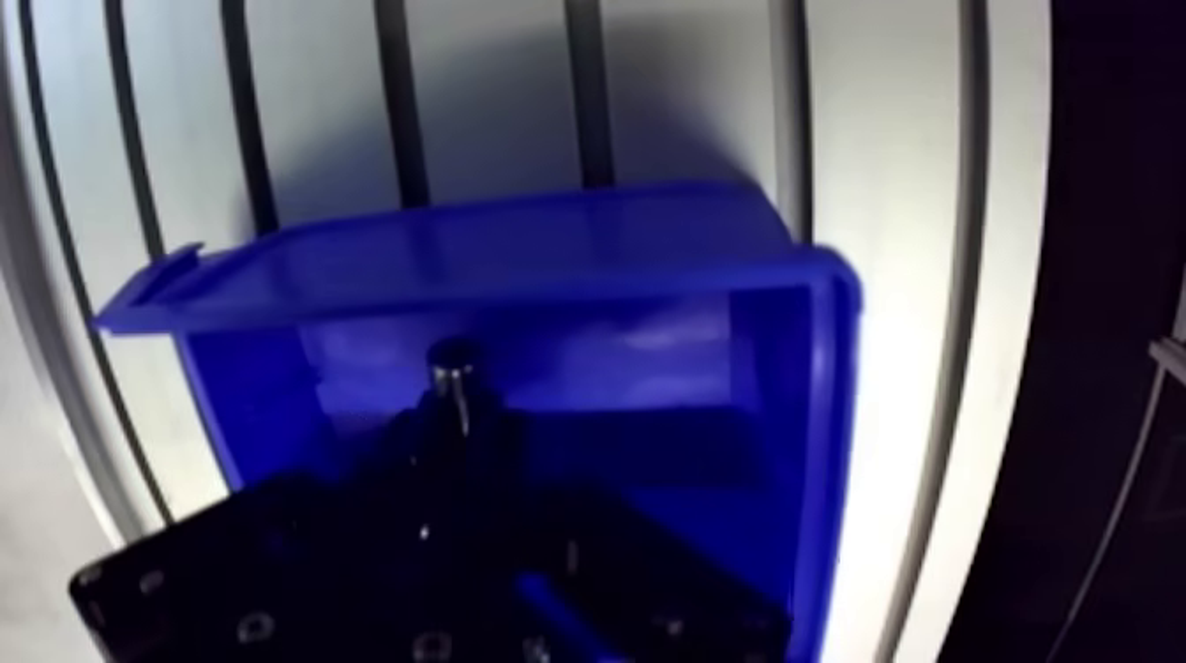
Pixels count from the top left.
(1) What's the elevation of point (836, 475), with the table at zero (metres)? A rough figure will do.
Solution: 0.07
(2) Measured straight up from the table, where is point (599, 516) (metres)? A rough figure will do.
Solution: 0.07
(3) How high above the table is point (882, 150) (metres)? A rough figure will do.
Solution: 0.00
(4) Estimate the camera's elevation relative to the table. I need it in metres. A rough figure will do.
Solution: 0.17
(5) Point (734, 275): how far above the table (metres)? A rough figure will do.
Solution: 0.07
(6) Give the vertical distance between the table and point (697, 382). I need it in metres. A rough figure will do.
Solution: 0.00
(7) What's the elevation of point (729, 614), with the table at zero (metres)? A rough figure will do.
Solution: 0.10
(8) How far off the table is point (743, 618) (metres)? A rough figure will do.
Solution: 0.10
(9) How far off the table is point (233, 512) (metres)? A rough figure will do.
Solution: 0.09
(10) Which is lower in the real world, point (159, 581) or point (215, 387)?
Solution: point (215, 387)
